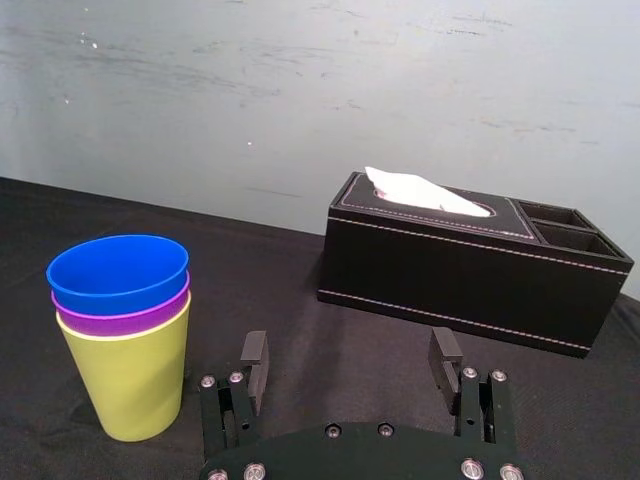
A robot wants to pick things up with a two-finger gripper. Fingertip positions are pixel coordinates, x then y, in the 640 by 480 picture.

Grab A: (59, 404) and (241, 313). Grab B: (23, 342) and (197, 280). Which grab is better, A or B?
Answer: B

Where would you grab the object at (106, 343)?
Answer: [[31, 327], [209, 297]]

